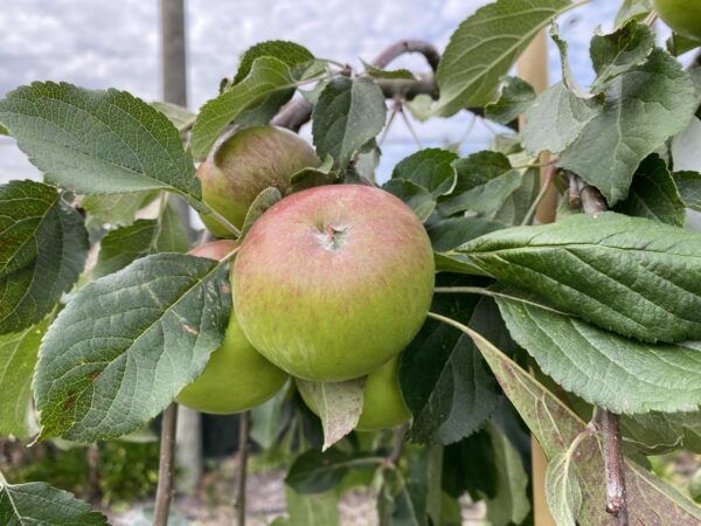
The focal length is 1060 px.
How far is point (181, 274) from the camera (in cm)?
42.4
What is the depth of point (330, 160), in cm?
45.2
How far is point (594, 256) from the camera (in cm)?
38.8
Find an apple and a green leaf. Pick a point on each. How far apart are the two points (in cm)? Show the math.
Apple: pixel (334, 281), depth ≈ 38.1 cm
Green leaf: pixel (129, 345), depth ≈ 40.1 cm
Difference across the image ≈ 8.2 cm
Depth difference = 40.1 - 38.1 = 2.0 cm
Straight-line distance = √(difference across the image² + depth difference²) = √(8.2² + 2.0²) = 8.4 cm
